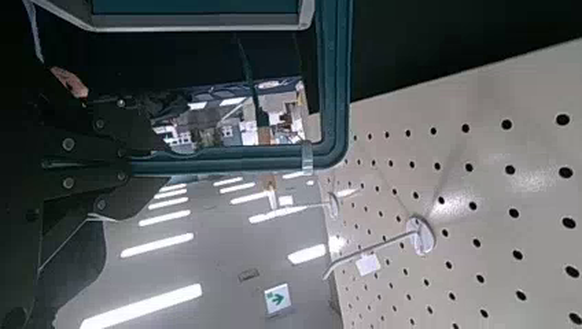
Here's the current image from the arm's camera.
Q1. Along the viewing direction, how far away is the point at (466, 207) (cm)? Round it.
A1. approx. 22 centimetres

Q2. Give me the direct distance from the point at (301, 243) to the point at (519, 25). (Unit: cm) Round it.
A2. approx. 378 centimetres

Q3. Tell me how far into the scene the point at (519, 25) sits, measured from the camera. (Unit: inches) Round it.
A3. approx. 7 inches

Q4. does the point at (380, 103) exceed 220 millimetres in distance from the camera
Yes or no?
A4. yes

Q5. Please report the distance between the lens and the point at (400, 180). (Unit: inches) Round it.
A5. approx. 11 inches

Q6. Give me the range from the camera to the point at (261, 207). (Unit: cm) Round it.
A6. approx. 447 centimetres

